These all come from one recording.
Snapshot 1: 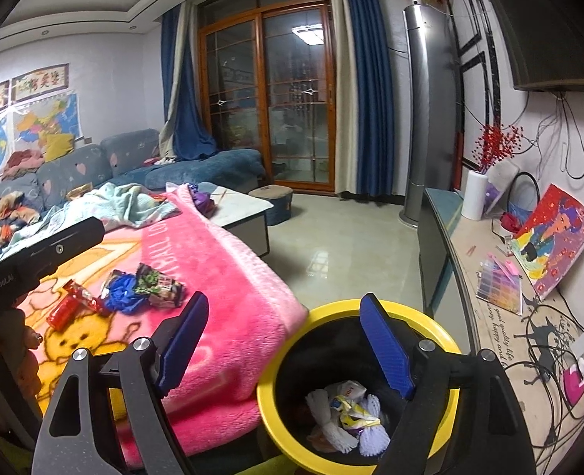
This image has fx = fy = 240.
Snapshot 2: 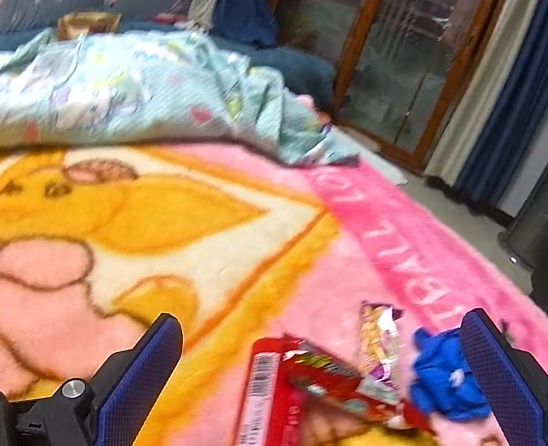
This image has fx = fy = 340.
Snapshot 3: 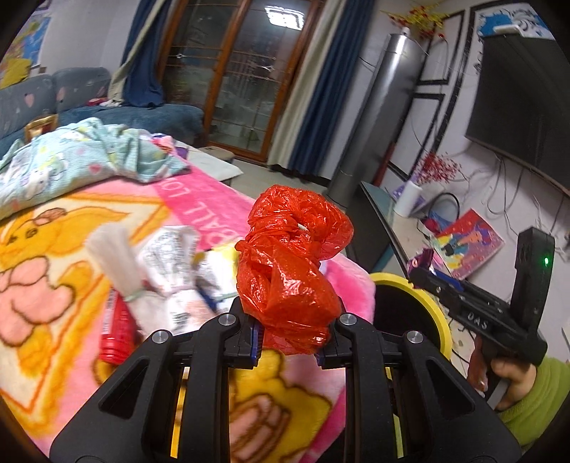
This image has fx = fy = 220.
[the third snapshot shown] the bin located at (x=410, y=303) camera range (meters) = 0.46
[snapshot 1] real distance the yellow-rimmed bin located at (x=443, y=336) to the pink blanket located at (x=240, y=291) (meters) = 0.30
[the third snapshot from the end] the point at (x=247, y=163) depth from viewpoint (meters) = 2.22
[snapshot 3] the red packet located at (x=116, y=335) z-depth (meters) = 0.13
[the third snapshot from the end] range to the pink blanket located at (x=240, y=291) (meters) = 0.32
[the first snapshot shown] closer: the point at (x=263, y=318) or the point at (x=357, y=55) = point at (x=263, y=318)
